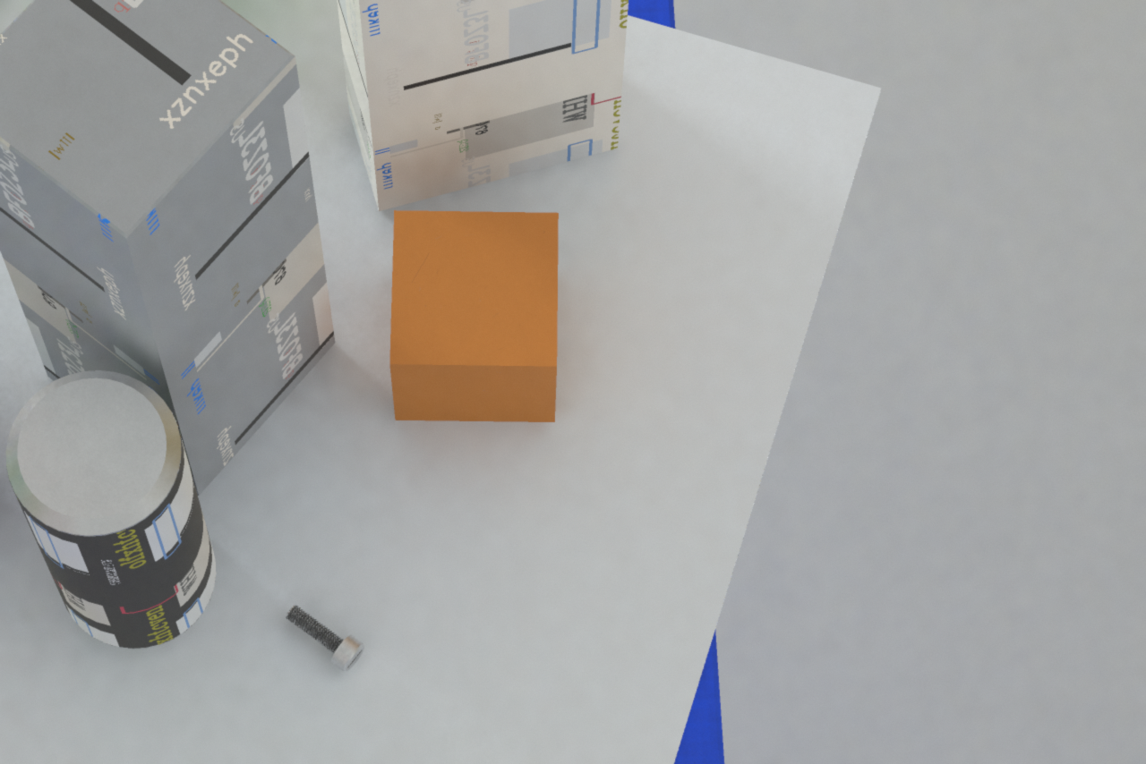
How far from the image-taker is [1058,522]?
75.44 inches

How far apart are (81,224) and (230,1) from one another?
27.4cm

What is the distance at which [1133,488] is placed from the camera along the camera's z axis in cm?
192.5

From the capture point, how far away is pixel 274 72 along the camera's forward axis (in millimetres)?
934

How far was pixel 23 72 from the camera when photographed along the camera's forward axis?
932 mm

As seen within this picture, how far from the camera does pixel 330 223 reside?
45.94 inches

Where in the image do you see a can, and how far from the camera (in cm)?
(113, 507), 98.8 cm

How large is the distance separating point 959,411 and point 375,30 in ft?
3.139

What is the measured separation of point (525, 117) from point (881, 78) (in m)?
0.912

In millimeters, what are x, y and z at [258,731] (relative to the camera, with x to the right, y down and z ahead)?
(-105, 117, 1102)

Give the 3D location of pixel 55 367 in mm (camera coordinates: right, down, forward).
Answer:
(-177, -5, 1123)

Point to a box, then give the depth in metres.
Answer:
[163,208], 0.926 metres

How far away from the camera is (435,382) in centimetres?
110.6

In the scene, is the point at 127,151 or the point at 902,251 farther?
the point at 902,251

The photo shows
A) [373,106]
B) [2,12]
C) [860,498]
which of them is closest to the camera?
[373,106]

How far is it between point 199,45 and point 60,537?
162mm

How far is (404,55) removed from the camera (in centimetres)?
105.8

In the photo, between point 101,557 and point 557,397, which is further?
point 557,397

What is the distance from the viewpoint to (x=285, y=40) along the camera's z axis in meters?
1.191
